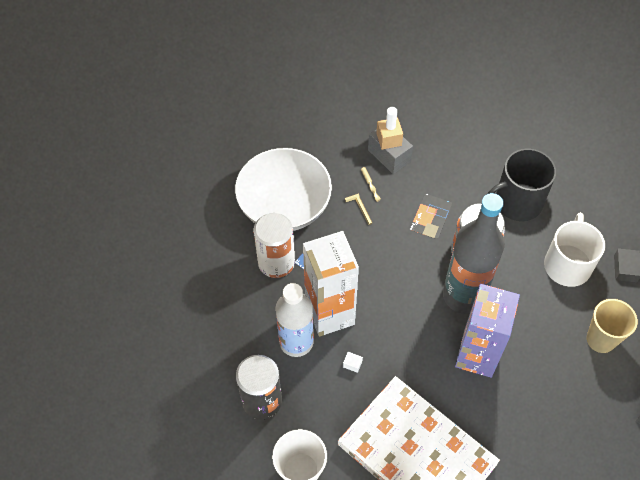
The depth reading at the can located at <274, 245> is 1.4 m.
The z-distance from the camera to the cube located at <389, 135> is 1.6 m.
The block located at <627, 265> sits 1.5 m from the camera.
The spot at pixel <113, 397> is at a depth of 1.4 m.
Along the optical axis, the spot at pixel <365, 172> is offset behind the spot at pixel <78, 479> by 0.3 m.
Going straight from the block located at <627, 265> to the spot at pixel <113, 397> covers 0.9 m.
